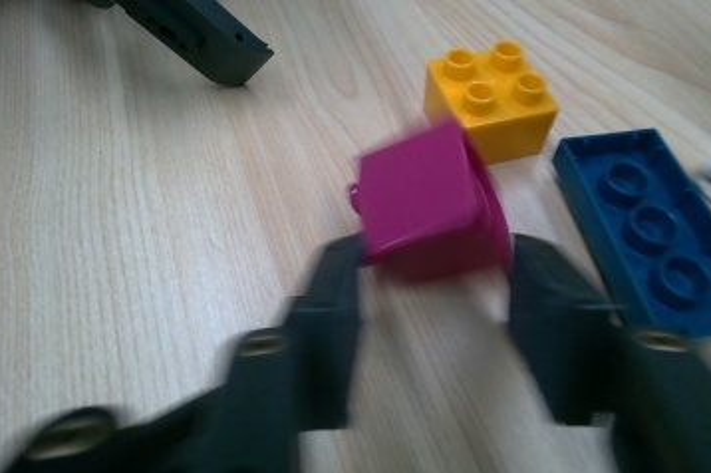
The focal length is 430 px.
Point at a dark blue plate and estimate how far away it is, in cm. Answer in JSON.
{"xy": [666, 239], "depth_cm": 11.5}
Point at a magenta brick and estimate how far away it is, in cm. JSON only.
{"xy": [427, 203], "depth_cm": 8.8}
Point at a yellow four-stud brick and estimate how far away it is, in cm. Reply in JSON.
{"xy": [491, 98], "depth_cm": 12.4}
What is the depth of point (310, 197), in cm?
13.1
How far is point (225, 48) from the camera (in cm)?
13.7
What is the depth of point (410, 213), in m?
0.09
